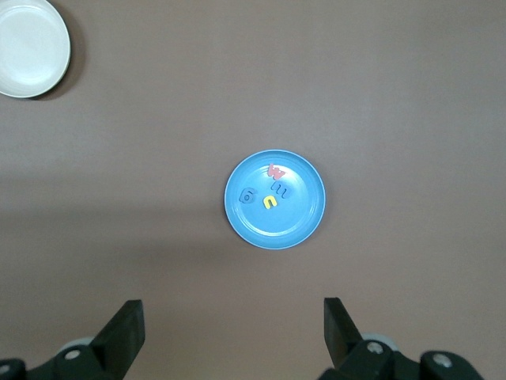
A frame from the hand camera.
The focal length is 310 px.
Measure the width of the blue plate at x=274, y=190 from the image.
1) 112 millimetres
2) 197 millimetres
2
